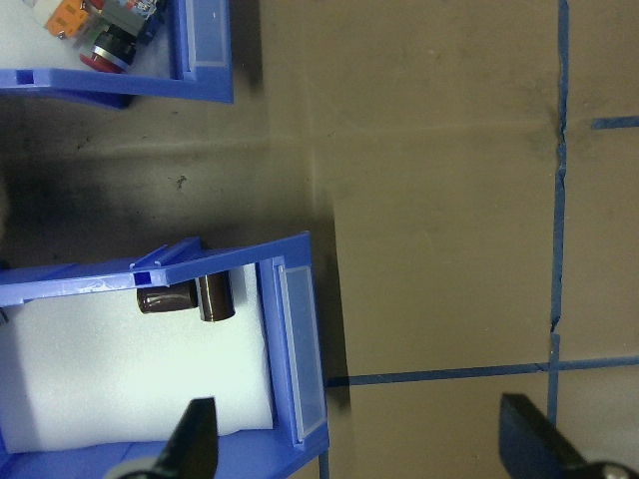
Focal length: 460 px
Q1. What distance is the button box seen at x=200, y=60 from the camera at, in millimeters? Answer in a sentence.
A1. Along the camera's viewing axis, the button box seen at x=200, y=60 is 351 mm out.

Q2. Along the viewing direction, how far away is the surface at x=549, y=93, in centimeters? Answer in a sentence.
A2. In this image, the depth of the surface at x=549, y=93 is roughly 42.2 cm.

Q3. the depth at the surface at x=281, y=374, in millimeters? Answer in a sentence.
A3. Seen from the camera, the surface at x=281, y=374 lies at a depth of 398 mm.

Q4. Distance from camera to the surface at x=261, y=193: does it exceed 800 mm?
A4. No.

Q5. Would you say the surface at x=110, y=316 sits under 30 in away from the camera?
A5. Yes.

